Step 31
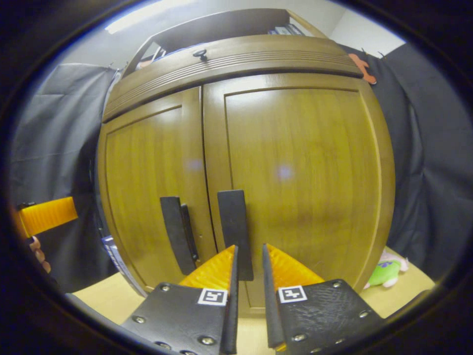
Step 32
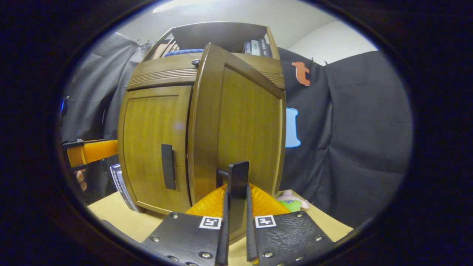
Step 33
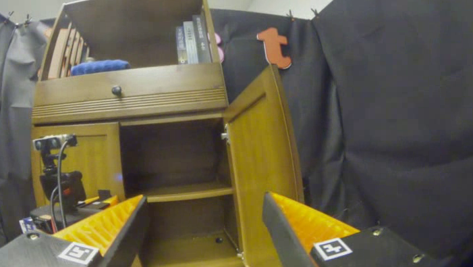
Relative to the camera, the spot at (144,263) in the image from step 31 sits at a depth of 26 centimeters.
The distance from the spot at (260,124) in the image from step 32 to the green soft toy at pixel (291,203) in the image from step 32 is 47 centimeters.
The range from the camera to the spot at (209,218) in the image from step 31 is 21 centimeters.
